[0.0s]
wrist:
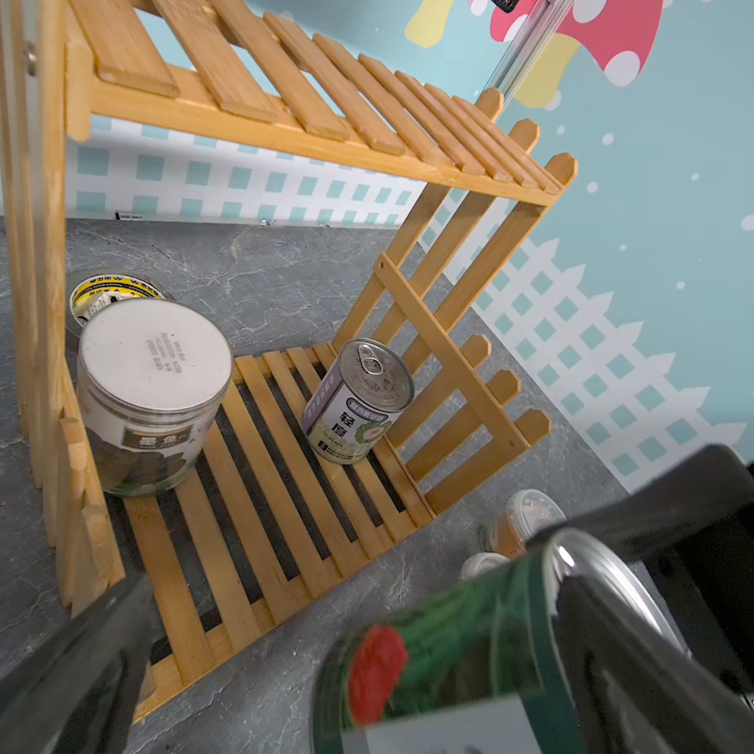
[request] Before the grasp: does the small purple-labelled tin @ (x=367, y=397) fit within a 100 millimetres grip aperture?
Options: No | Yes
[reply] Yes
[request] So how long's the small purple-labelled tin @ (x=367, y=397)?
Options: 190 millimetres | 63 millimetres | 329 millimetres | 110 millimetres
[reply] 110 millimetres
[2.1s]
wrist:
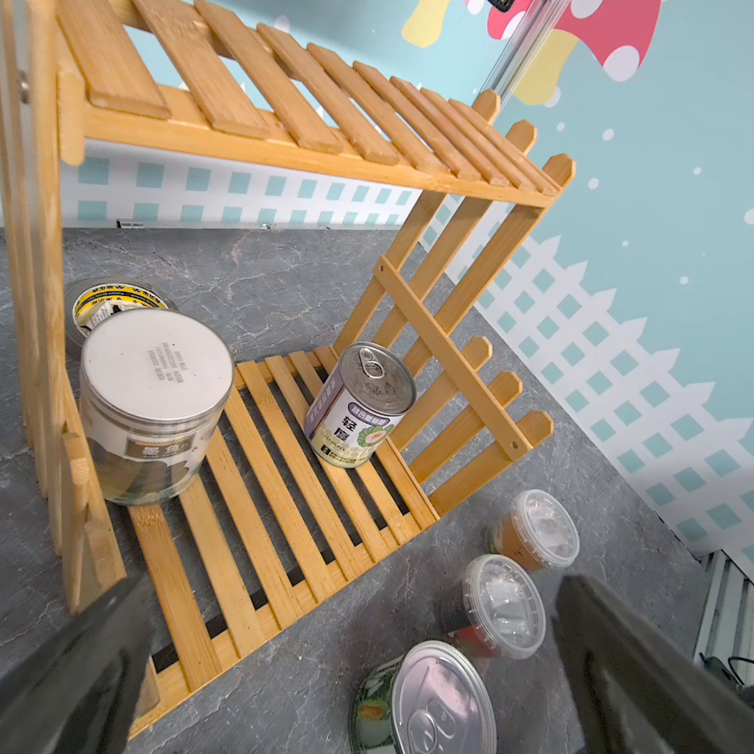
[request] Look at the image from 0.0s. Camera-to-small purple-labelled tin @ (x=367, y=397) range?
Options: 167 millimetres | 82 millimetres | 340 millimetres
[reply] 340 millimetres
